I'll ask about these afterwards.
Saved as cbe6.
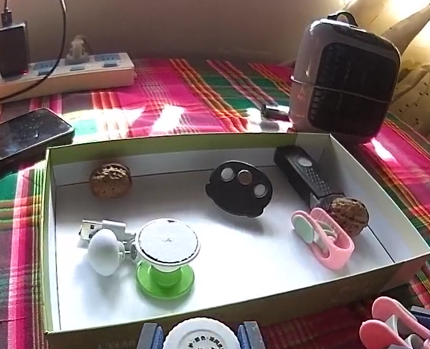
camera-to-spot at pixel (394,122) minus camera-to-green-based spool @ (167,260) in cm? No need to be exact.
35
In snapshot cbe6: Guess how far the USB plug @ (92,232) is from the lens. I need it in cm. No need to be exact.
19
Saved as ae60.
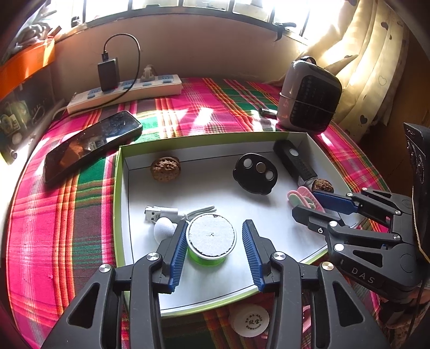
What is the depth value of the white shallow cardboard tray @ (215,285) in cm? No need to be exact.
11
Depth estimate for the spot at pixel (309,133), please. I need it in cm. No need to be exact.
27
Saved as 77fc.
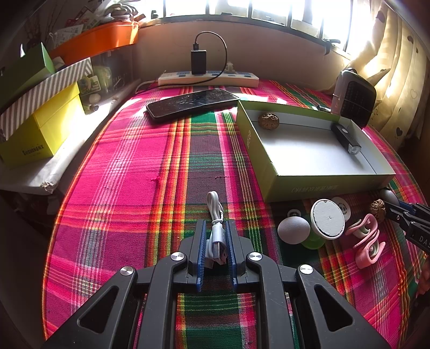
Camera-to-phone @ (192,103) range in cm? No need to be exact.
25
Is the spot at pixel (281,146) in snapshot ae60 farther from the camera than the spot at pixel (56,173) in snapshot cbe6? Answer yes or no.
no
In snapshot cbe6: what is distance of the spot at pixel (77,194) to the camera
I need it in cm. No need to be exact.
24
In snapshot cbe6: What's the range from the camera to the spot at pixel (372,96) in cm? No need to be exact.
34
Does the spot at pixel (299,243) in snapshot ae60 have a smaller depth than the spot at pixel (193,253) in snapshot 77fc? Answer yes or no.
no
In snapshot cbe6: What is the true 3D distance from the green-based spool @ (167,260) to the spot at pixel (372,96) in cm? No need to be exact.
30
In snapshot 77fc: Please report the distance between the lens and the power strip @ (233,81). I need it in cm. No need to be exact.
36
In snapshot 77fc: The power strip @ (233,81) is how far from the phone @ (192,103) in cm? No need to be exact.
18
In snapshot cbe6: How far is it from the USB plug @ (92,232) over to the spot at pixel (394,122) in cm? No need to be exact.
50
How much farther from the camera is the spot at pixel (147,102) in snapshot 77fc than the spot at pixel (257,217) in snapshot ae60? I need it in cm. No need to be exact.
13
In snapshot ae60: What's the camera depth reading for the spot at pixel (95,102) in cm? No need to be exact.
24
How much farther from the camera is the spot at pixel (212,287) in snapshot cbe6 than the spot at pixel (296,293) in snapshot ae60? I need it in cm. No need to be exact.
14
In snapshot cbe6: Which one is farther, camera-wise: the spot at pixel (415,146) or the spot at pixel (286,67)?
spot at pixel (286,67)
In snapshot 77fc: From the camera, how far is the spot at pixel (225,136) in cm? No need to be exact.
21
